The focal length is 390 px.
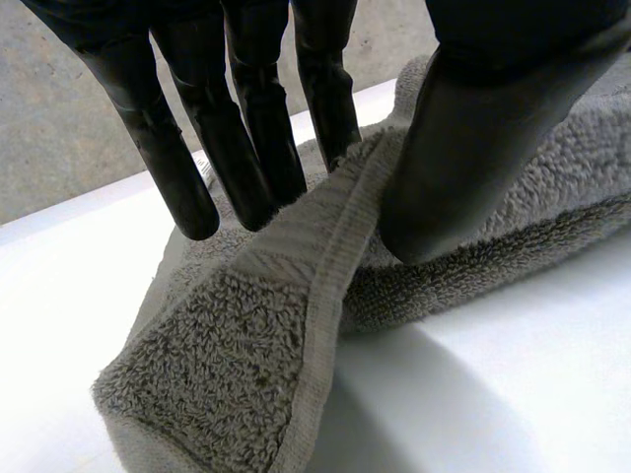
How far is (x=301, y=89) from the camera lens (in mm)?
671

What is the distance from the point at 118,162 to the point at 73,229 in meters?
0.17

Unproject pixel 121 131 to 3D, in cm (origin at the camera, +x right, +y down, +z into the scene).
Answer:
(-29.1, -16.2, 57.4)

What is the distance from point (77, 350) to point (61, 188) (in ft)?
1.34

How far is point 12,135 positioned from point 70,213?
136mm

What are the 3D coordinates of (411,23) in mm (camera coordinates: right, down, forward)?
(180, -409, 725)

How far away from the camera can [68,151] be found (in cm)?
55.3

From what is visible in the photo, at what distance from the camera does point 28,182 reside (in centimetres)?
54.3

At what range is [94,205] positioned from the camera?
1.694ft

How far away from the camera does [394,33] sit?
2.348ft

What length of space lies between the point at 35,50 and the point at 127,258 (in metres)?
0.36

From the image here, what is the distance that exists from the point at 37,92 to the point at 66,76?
0.139 ft

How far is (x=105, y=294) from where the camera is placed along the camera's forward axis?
0.31 meters

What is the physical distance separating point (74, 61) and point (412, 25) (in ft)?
1.89

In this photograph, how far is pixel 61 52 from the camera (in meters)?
0.51

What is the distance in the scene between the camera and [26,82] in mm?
508

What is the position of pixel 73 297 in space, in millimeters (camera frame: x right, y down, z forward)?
(-200, 47, 317)

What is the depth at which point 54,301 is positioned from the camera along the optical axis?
31.6 cm
